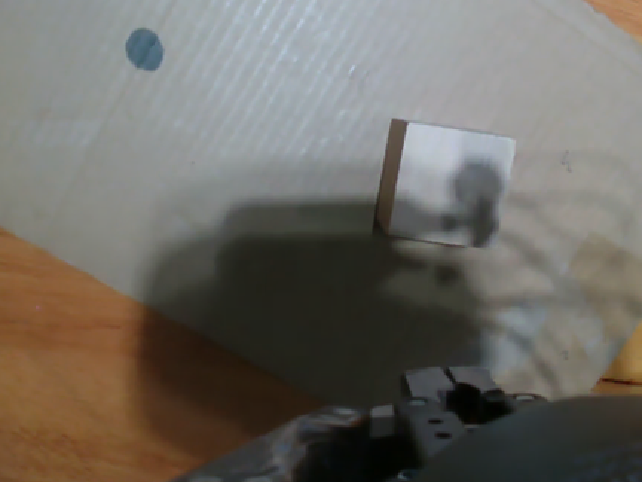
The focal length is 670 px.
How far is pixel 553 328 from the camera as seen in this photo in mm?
432

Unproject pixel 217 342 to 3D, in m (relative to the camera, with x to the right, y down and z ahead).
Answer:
(-0.065, 0.064, 0.423)

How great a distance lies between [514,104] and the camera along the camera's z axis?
0.402 m

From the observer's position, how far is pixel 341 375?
1.412 feet

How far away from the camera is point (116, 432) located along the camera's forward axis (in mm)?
434

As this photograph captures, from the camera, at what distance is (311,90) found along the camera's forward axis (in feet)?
1.291

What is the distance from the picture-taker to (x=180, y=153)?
397 millimetres

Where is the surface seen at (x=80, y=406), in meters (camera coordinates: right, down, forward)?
(-0.151, 0.104, 0.429)

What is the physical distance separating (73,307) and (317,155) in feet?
0.576

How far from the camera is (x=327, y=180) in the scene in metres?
0.405

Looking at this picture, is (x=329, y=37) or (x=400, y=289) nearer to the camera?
(x=329, y=37)

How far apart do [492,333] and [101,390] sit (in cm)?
25.0

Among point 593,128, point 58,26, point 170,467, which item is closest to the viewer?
point 58,26

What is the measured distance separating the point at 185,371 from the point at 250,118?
164 millimetres

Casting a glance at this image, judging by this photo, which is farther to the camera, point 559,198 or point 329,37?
point 559,198

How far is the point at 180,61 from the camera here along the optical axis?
1.265ft

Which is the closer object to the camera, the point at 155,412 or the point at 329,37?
the point at 329,37

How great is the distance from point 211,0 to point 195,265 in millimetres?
154

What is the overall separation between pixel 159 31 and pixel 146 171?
8.0 cm

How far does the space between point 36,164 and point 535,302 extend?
1.033 ft

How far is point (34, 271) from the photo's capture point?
40.9cm

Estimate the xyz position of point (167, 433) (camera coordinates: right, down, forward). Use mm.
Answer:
(-99, 124, 436)

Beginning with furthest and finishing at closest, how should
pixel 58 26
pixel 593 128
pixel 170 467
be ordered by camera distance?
1. pixel 170 467
2. pixel 593 128
3. pixel 58 26
